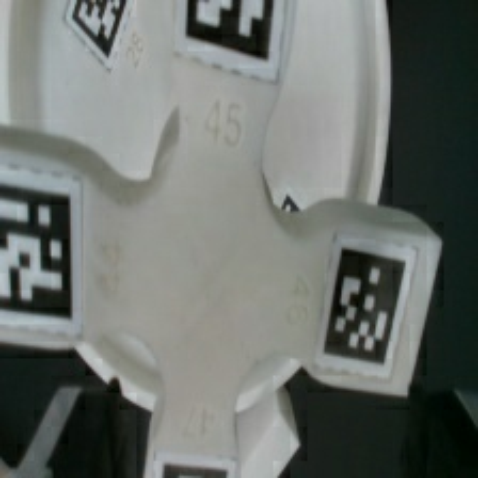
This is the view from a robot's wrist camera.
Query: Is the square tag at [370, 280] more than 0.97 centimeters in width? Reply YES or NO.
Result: YES
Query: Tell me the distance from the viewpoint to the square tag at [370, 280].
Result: Around 96 millimeters.
